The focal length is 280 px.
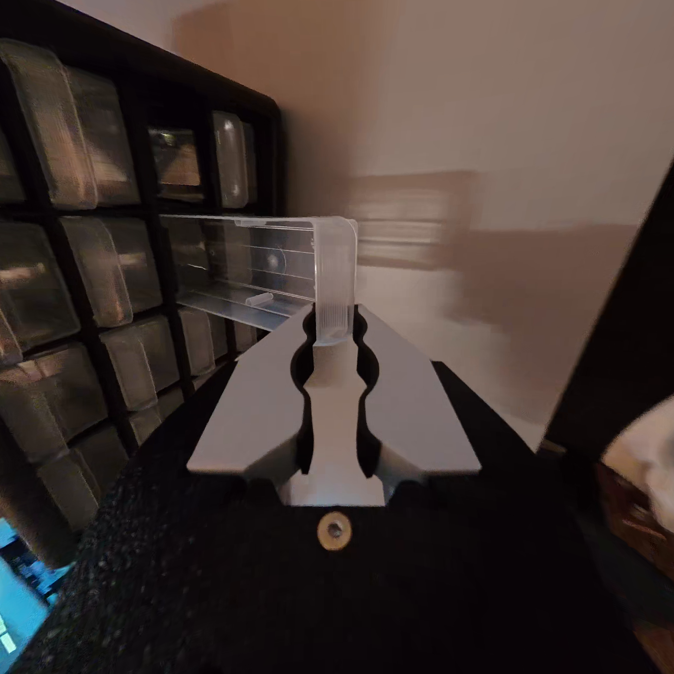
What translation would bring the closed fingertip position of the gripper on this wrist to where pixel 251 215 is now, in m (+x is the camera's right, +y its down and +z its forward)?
(-0.068, -0.083, 0.073)

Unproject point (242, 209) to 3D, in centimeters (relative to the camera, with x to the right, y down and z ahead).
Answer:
(-7.2, -9.7, 21.5)

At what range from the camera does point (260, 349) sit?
101mm

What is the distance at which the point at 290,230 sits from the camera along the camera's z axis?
164 millimetres

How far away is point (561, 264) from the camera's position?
0.556 feet

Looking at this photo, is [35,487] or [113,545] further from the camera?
[35,487]

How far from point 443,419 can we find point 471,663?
0.148 ft

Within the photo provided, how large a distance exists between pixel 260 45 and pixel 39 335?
238 mm

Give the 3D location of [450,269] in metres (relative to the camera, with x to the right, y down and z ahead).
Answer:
(0.081, -0.048, 0.200)

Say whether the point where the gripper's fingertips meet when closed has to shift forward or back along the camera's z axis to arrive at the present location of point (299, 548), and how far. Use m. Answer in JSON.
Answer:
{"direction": "back", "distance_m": 0.105}

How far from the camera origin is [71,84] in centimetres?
12.1

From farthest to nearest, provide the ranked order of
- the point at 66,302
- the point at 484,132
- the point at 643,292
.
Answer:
the point at 643,292 > the point at 484,132 > the point at 66,302

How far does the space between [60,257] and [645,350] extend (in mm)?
367

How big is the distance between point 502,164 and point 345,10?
0.444 feet

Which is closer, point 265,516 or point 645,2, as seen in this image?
point 265,516

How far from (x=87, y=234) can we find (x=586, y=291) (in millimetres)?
272

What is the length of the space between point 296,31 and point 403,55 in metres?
0.080

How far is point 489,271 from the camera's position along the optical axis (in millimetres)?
189

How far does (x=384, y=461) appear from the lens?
2.74 inches

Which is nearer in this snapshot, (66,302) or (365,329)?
(365,329)

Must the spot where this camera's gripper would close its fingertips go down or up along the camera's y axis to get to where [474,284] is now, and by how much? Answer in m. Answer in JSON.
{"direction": "up", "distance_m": 0.022}

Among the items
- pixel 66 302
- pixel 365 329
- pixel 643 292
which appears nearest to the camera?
pixel 365 329

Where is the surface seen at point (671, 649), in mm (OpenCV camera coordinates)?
(585, 548, 495)

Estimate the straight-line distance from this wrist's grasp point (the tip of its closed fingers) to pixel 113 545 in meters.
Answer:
0.121

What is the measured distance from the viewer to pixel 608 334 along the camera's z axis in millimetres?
215

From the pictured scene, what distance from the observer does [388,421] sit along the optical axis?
0.247 ft

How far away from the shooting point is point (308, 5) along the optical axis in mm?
182
